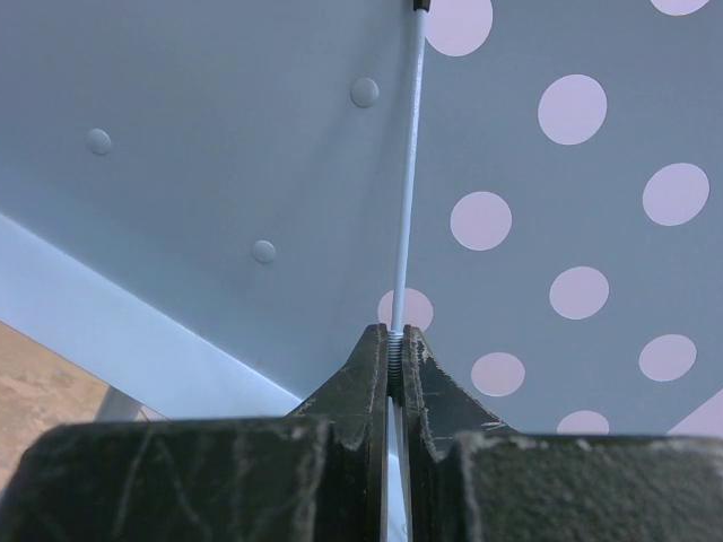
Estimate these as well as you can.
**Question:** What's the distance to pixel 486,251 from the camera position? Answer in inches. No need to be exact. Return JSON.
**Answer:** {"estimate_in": 6}

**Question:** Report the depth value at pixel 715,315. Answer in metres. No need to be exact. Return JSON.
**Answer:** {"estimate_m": 0.16}

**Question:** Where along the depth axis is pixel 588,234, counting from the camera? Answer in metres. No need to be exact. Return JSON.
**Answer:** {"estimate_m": 0.16}

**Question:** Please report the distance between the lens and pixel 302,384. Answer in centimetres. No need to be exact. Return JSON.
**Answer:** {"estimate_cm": 20}

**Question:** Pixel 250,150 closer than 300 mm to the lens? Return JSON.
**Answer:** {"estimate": true}

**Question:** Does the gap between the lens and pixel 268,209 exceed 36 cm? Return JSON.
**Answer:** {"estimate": false}

